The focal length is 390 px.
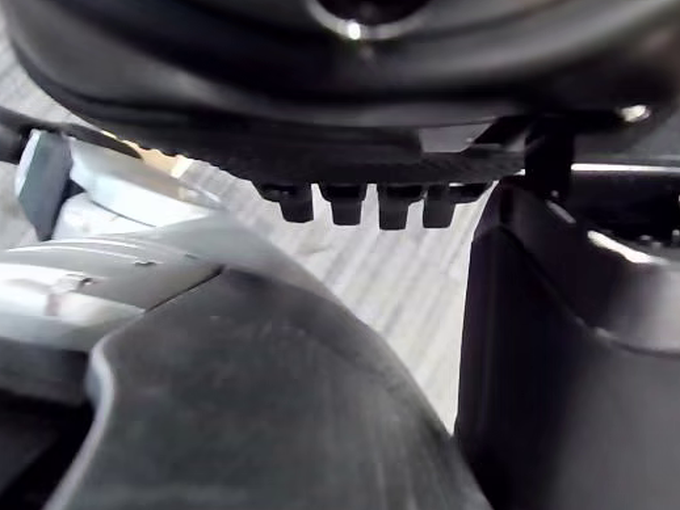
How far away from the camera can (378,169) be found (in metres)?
0.075

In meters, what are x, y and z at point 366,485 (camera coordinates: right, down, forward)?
(0.004, 0.037, 0.063)

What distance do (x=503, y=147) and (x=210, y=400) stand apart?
0.065 metres

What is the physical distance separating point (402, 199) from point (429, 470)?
0.214ft

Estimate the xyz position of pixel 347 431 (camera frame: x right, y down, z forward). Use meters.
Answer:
(0.001, 0.033, 0.072)

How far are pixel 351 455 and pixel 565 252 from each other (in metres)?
0.048

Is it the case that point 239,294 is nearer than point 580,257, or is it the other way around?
point 580,257

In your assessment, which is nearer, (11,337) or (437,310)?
(11,337)

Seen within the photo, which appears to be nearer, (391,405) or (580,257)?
(580,257)

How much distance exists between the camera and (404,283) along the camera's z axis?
60.6cm

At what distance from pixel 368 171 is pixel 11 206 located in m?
0.690

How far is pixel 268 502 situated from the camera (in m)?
0.055

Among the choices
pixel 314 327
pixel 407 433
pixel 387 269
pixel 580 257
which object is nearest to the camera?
pixel 580 257

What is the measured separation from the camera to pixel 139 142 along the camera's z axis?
67mm

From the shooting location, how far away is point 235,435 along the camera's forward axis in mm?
64

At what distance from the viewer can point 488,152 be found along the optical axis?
63 mm

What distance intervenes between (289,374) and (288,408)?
10 mm

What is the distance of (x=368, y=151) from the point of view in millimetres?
64

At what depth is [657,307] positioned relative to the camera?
0.040m

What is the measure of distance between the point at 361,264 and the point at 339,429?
1.737ft

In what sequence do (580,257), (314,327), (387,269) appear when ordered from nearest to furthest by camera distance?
(580,257) → (314,327) → (387,269)

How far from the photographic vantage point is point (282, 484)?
5.8 centimetres

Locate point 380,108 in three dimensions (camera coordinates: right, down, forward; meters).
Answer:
(0.005, -0.019, 0.051)
